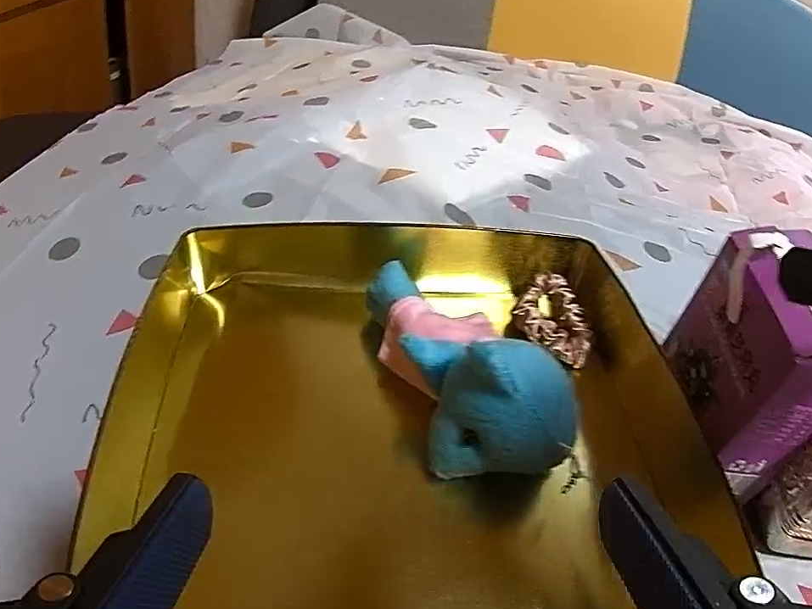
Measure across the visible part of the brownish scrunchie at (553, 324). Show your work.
Real span ≈ 5.4 cm
Opposite edges: (523, 294), (590, 339)
Span in the image = √((590 − 523)² + (339 − 294)²) = 81 px
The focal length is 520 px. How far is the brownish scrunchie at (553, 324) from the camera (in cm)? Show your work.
Distance from the camera = focal length × real span / span in the image = 520 × 5.4 / 81 = 34.7 cm
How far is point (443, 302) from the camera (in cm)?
35.5
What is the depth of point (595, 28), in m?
0.843
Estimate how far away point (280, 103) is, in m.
0.577
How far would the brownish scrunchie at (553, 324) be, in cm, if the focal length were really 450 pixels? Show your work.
Distance from the camera = focal length × real span / span in the image = 450 × 5.4 / 81 = 30.0 cm
